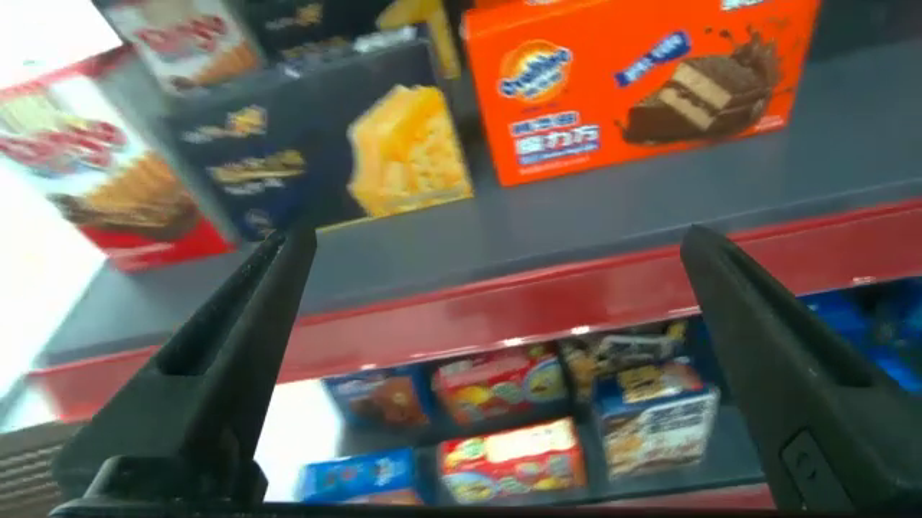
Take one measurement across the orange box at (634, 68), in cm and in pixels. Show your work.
Actual size ≈ 17.5 cm
Opposite edges: (479, 100), (809, 32)
Size in the image = sqrt((809 - 479)^2 + (100 - 32)^2) = 337 px
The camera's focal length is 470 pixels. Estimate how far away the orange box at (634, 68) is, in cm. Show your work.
Distance = focal length * actual size / size in the image = 470 * 17.5 / 337 = 24.4 cm
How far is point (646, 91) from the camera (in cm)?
26.4
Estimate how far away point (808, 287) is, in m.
0.251
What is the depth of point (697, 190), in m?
0.267
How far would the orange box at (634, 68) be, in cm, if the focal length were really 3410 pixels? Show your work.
Distance = focal length * actual size / size in the image = 3410 * 17.5 / 337 = 177.1 cm
